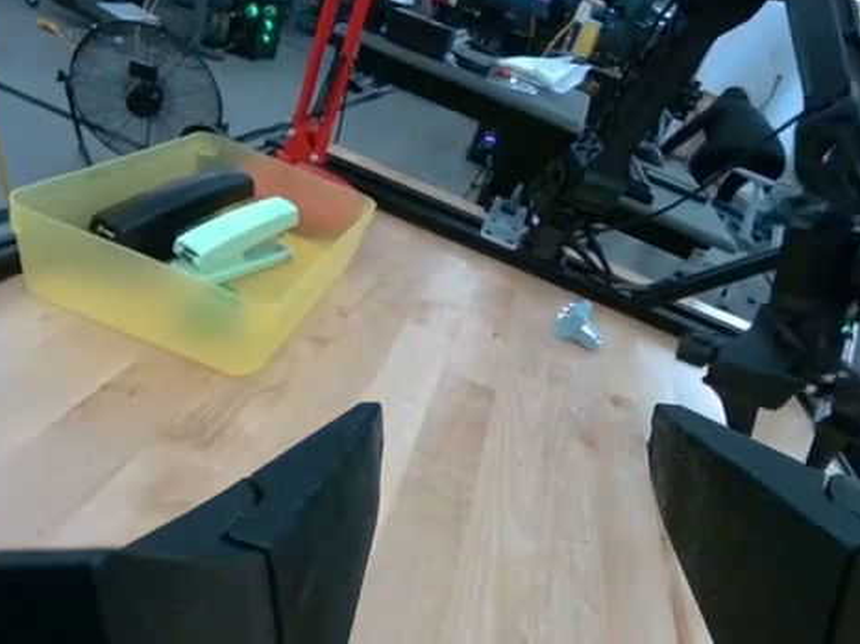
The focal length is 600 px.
Query: Give me the side offset to the mint-green stapler, measured from the fingertips.
Result: left by 19.7 cm
Query: How far back from the lens is the mint-green stapler?
Result: approximately 48.2 cm
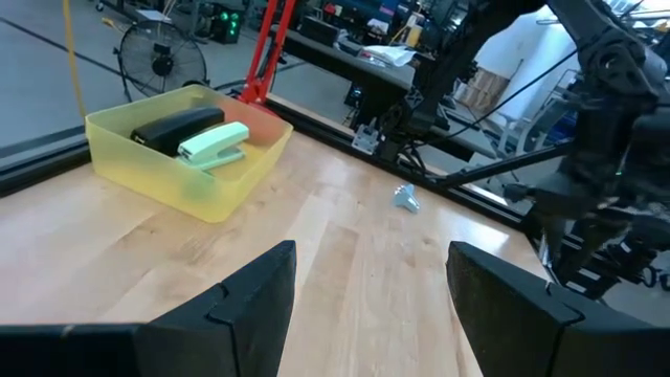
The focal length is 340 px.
Query: Give me the side offset to the mint-green stapler, measured from the fingertips.
Result: left by 19.5 cm
Query: How far back from the lens is the mint-green stapler?
Result: approximately 48.8 cm
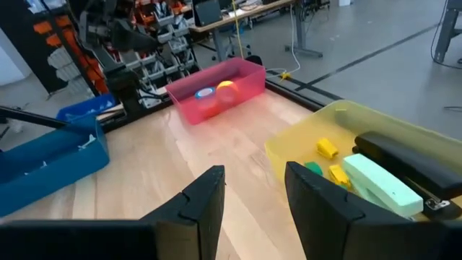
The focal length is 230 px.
Query: Give me the side offset to the stapler at (379, 187), measured from the fingertips.
Result: right by 17.4 cm
Query: How far back from the lens is the stapler at (379, 187)?
Result: approximately 29.2 cm
